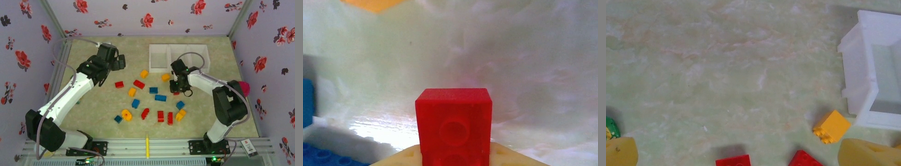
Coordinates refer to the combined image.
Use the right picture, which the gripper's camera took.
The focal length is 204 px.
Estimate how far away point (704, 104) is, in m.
0.335
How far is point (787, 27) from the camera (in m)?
0.406
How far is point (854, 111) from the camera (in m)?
0.324
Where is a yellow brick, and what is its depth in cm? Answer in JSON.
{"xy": [832, 126], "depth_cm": 30.2}
